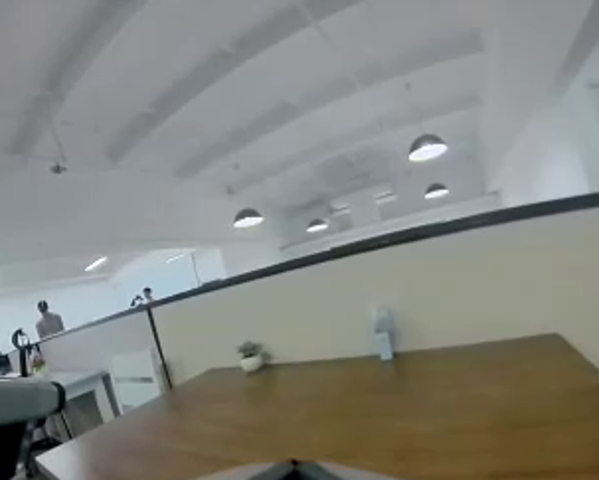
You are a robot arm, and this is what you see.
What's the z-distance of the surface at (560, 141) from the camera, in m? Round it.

2.43 meters

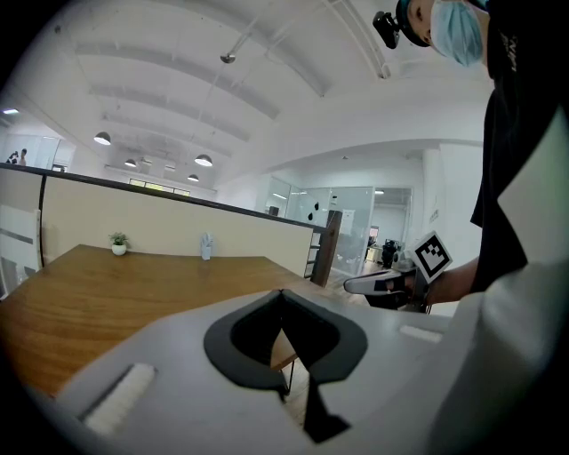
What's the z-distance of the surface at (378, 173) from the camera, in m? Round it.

2.76 meters

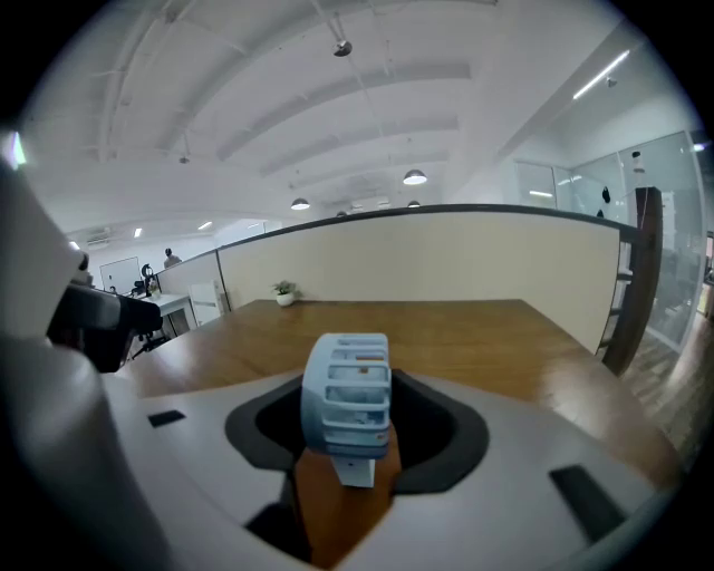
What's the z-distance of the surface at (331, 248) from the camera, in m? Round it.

0.52 meters

